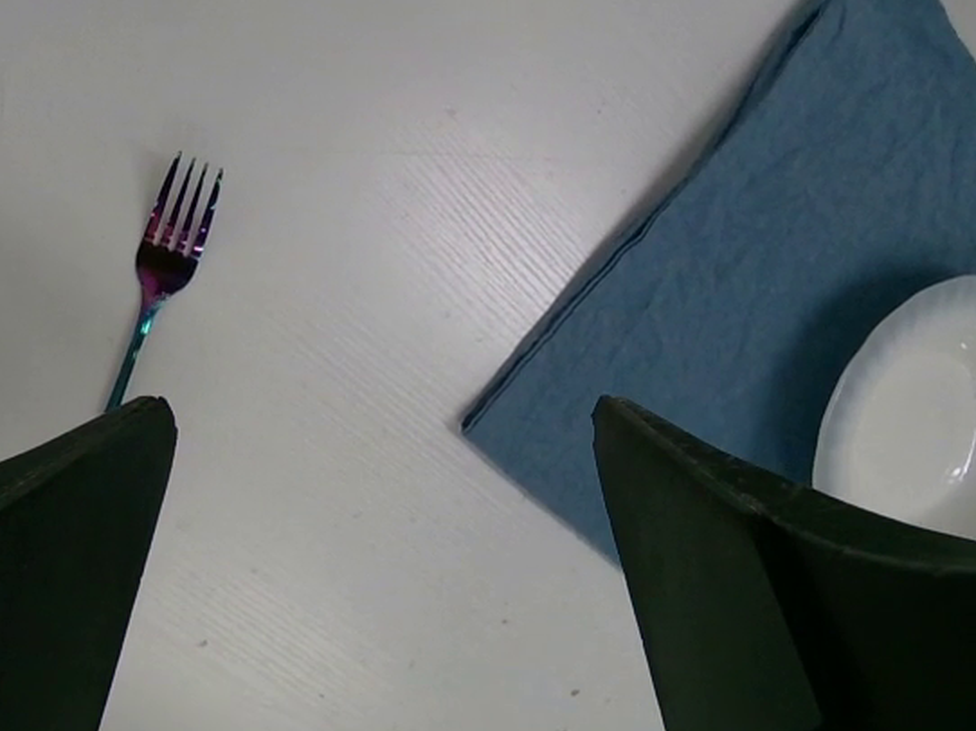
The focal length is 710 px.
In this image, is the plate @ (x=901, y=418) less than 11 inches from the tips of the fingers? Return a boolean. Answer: False
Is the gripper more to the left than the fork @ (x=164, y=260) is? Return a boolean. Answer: False
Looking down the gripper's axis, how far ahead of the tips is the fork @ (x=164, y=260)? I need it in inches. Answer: 5.7
